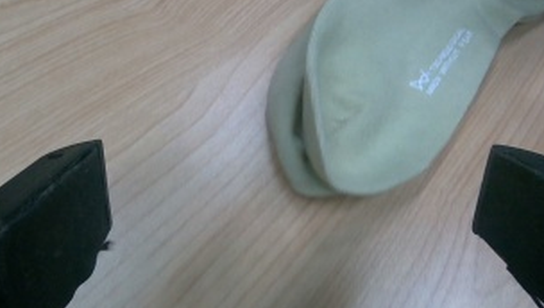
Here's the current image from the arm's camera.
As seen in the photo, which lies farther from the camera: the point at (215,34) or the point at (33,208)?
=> the point at (215,34)
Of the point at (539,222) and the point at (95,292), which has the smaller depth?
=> the point at (539,222)
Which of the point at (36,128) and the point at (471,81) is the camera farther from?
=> the point at (471,81)
